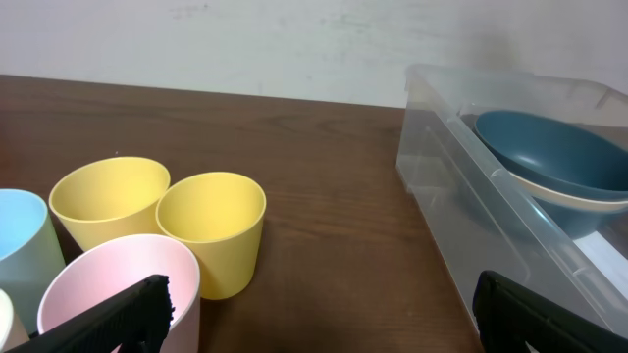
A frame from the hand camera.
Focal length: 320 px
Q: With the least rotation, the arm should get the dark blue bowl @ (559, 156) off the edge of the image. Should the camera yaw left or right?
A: left
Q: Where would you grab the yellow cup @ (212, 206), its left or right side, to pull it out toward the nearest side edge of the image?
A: left
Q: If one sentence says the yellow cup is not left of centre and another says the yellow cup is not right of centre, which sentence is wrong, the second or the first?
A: the first
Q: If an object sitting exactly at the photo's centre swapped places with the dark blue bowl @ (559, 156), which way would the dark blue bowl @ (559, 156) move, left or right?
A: left
